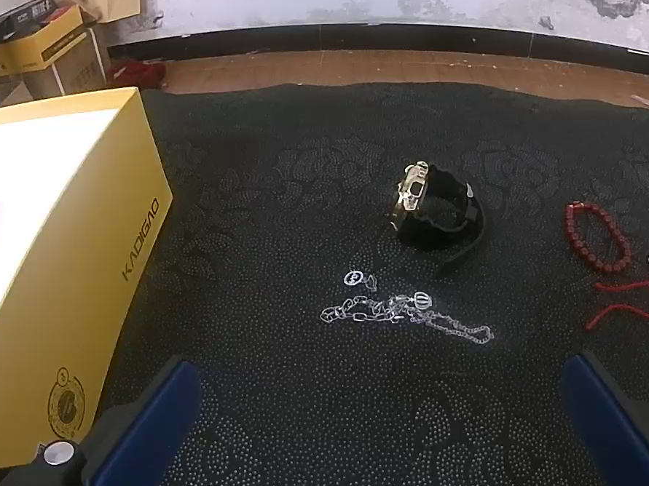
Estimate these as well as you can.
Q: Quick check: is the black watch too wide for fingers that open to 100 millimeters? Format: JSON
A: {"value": false}
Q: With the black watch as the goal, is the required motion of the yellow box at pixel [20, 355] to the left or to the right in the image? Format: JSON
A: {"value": "right"}
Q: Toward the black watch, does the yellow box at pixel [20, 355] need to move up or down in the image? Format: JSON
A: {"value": "up"}
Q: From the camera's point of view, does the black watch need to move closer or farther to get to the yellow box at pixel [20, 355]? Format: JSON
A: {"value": "closer"}
